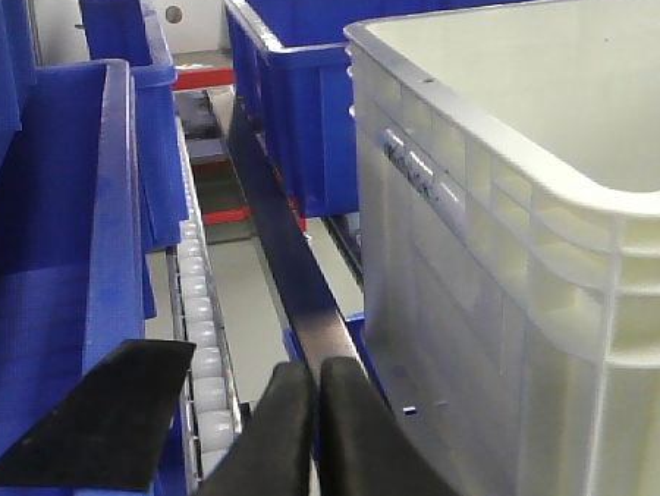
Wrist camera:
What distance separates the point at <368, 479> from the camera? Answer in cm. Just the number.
8.2

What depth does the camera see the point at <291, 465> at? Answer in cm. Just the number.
8.5

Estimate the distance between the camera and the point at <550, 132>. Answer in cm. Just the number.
48.9

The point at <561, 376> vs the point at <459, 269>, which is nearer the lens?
point at <561, 376>

